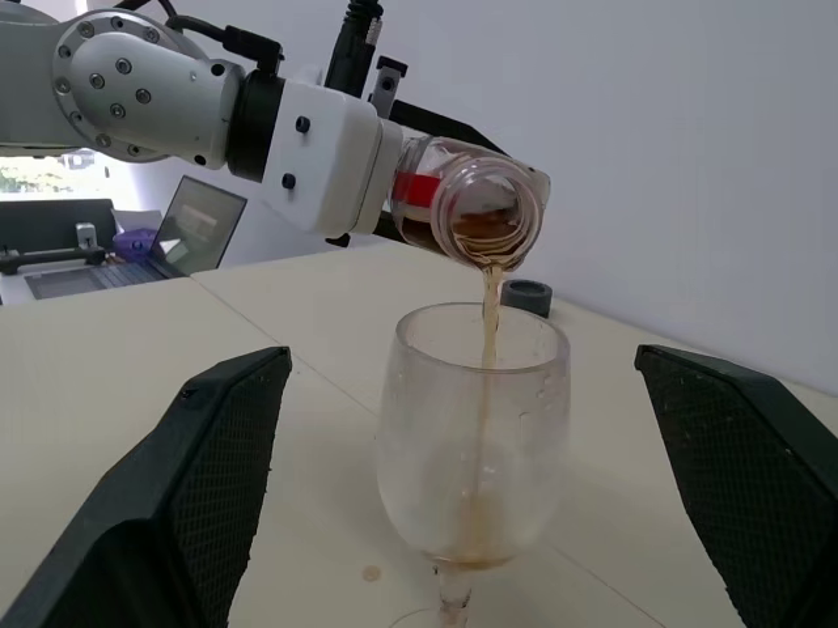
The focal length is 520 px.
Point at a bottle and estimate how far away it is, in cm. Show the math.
Pixel: (466, 203)
Endpoints: (394, 179), (540, 228)
Size in pixels = sqrt((540 - 394)^2 + (228 - 179)^2) = 154 px
Real size ≈ 5.5 cm
Depth = focal length * real size / size in pixels = 520 * 5.5 / 154 = 18.6 cm
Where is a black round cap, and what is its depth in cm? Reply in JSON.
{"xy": [528, 295], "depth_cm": 64.0}
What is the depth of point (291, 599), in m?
0.26
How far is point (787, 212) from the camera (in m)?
0.51
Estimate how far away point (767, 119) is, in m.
0.50
